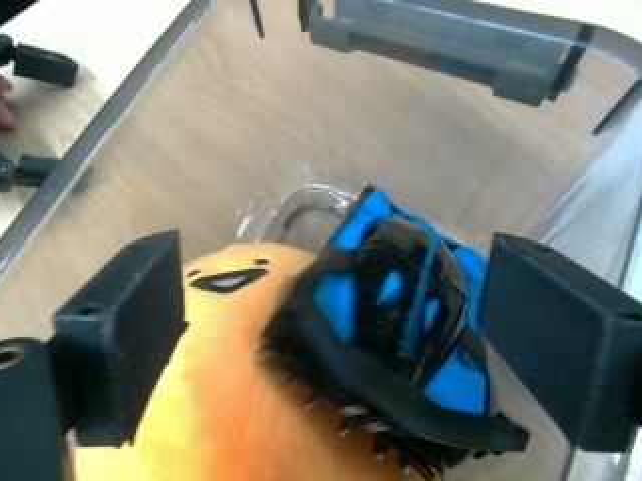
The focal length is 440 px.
Operator: Which sits further from the lens, the spot at (496, 31) or the spot at (263, 157)?
Robot: The spot at (263, 157).
Operator: Which sits further from the lens, the spot at (550, 323) or the spot at (35, 183)?
Robot: The spot at (35, 183).
Operator: Which sits further from the lens, the spot at (606, 295) or the spot at (231, 127)?
Robot: The spot at (231, 127).
Operator: Range to the spot at (191, 201)?
Robot: 27.3 centimeters.
